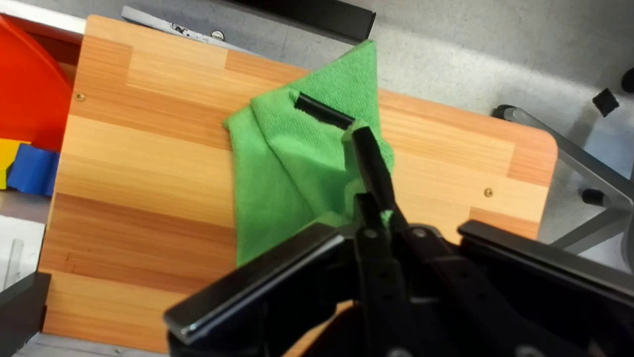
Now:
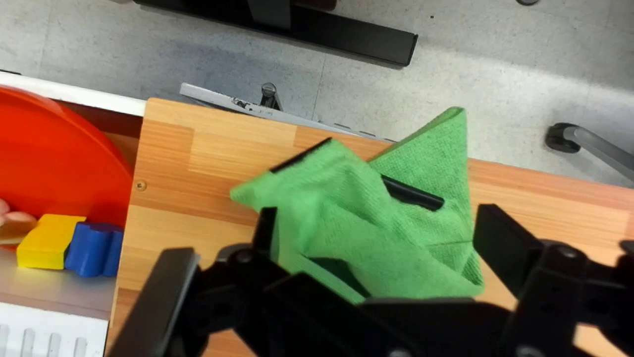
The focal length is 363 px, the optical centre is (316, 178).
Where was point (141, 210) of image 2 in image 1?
[80, 121]
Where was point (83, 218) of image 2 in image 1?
[26, 142]
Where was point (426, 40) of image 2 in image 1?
[384, 19]
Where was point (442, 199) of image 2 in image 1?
[352, 118]
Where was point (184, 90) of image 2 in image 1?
[124, 13]
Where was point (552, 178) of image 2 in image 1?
[451, 110]
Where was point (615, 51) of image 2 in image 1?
[555, 42]
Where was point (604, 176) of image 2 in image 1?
hidden
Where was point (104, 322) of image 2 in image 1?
[41, 225]
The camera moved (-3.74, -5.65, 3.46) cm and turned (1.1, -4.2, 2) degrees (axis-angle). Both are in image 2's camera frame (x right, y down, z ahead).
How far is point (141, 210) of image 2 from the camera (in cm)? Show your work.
Same point in image 1: (80, 121)
Lens distortion: small
Corrected for the turn = (80, 121) rotated by (-1.1, 4.2, -2) degrees = (115, 138)
Disparity in y = 138 − 210 = -72 px
Pixels from centre = 138 − 178 = -40 px
Depth = (focal length × move down − pixels from centre × move ahead) ÷ disparity = (363 × (-5.65) − (-40) × 3.46) ÷ (-72) = (-2050.95 − (-138.4)) ÷ (-72) = -1912.55 ÷ (-72) = 26.6 cm
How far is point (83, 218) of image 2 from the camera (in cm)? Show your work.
Same point in image 1: (26, 142)
Lens distortion: small
Corrected for the turn = (26, 142) rotated by (-1.1, 4.2, -2) degrees = (67, 160)
Disparity in y = 160 − 218 = -58 px
Pixels from centre = 160 − 178 = -18 px
Depth = (focal length × move down − pixels from centre × move ahead) ÷ disparity = (363 × (-5.65) − (-18) × 3.46) ÷ (-58) = (-2050.95 − (-62.28)) ÷ (-58) = -1988.67 ÷ (-58) = 34.3 cm
